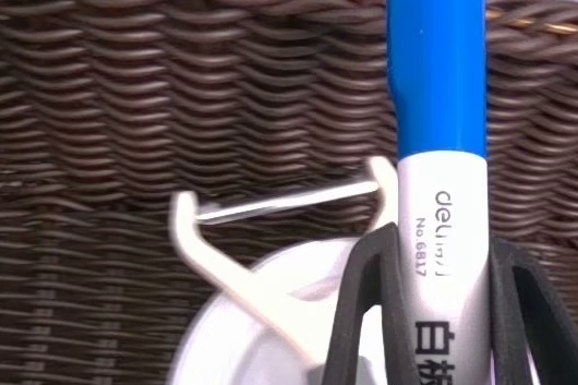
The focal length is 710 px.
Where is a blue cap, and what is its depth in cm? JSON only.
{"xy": [436, 56], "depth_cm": 14.7}
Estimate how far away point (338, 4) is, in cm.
17.0
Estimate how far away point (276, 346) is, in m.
0.199
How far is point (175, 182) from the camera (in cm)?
23.5
